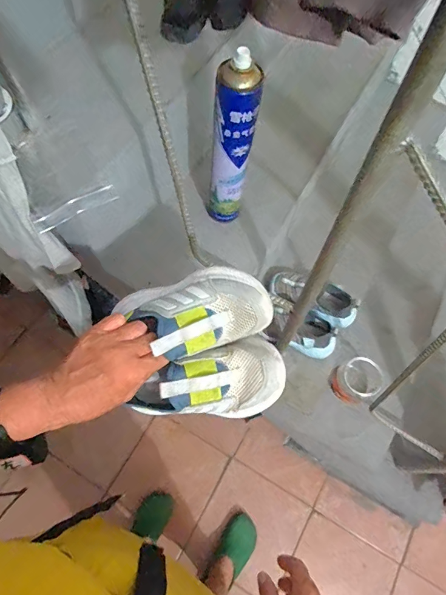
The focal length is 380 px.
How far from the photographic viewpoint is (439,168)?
133.7cm

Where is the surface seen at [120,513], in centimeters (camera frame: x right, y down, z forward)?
(-31.5, 66.5, 116.0)

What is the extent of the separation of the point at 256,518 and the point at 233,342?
0.980 m

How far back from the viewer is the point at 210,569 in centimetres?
109.1

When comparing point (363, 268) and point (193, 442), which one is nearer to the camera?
point (363, 268)

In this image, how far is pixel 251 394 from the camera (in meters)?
0.433

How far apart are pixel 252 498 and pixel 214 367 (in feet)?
3.151

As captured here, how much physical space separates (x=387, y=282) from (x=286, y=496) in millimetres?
744

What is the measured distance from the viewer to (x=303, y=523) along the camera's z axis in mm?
1178

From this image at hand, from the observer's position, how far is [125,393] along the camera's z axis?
39.0cm

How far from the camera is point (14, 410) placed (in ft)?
1.208

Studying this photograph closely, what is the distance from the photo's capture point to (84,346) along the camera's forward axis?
0.391 meters

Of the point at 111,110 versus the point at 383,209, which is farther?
the point at 383,209

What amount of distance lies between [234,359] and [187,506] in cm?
95.2

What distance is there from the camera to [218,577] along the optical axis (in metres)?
1.041

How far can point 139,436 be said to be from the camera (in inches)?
48.98

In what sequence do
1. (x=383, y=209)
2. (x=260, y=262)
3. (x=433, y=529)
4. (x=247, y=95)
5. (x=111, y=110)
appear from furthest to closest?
(x=433, y=529)
(x=383, y=209)
(x=260, y=262)
(x=111, y=110)
(x=247, y=95)

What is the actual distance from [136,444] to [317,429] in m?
0.592

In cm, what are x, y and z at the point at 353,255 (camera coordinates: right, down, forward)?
(36.0, -11.5, 104.2)

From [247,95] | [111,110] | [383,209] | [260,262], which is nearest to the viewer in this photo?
[247,95]

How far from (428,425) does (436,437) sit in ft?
0.127

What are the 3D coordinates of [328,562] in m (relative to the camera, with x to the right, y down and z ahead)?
(0.319, 0.799, 1.140)
